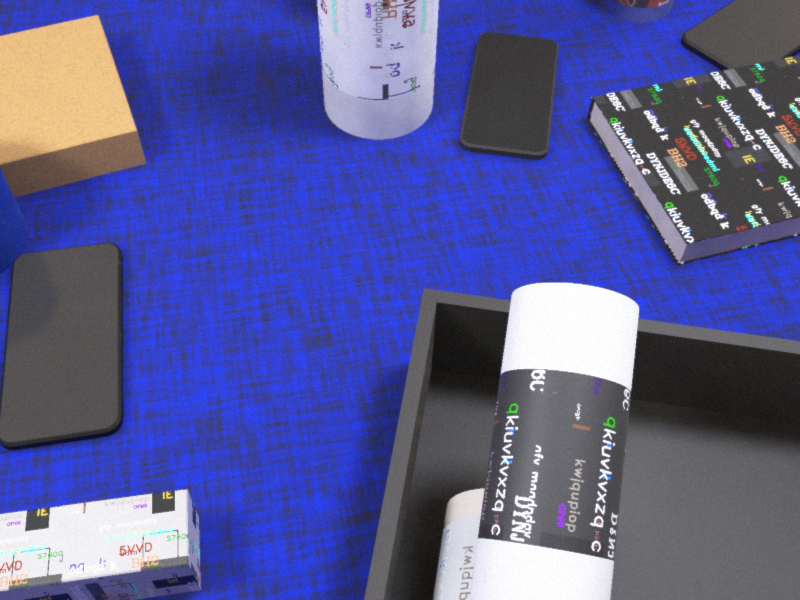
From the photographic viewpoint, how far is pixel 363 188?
2.232ft

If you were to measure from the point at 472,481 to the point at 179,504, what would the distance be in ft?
0.552

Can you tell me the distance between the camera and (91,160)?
0.669m

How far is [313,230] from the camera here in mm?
655

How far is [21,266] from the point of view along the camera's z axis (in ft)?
2.036

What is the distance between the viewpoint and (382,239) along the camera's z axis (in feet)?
2.135

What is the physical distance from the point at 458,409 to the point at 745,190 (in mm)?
271

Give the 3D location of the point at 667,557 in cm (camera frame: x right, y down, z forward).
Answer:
(15.0, 14.4, 51.0)

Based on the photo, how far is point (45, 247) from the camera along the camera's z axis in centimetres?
64.1

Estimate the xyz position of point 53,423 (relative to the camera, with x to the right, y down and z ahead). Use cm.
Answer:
(-20.9, 7.5, 54.9)

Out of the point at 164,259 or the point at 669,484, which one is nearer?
the point at 669,484

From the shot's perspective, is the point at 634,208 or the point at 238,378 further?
the point at 634,208

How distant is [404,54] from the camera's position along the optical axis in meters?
0.652

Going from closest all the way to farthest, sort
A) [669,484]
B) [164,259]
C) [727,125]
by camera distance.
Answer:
[669,484]
[164,259]
[727,125]

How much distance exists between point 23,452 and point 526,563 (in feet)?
1.073

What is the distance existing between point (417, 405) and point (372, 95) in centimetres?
28.6

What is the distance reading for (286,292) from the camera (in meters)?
0.621

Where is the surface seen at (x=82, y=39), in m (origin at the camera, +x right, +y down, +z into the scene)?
(-0.253, -0.208, 0.725)

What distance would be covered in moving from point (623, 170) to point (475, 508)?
0.334 meters

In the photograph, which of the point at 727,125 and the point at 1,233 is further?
the point at 727,125

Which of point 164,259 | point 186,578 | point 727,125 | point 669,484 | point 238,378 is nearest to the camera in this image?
point 186,578

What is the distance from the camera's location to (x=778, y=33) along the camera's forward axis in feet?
2.581
